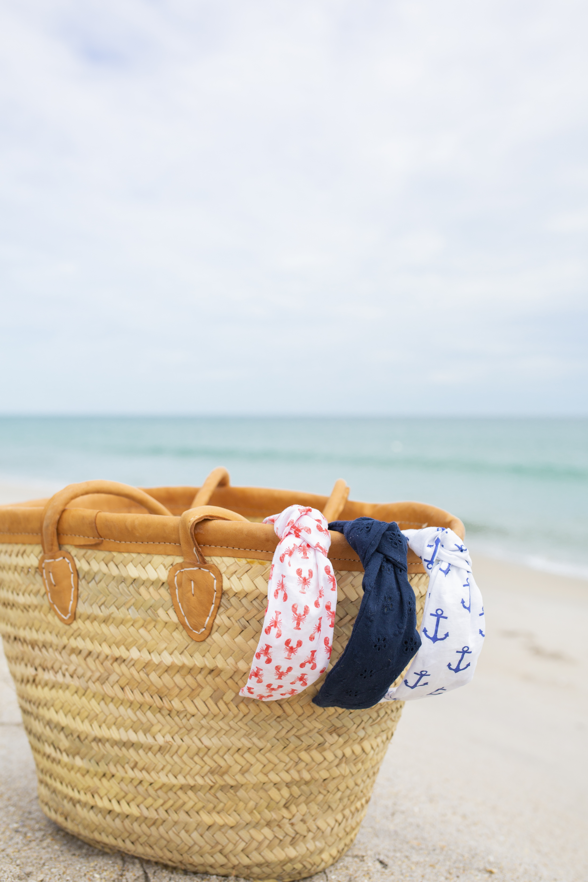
From where the picture was taken, the lobster print headband near 295,608 is about 525 mm away.
At full length, the leather tab with white stitching near 196,596 measures close to 67 mm.
Side to side, the width of the lobster print headband near 295,608 is about 52 mm.
The width across the leather tab with white stitching near 196,596 works out to 41 mm.
The distance between the lens and the leather tab with white stitching near 196,596 is 586 mm.
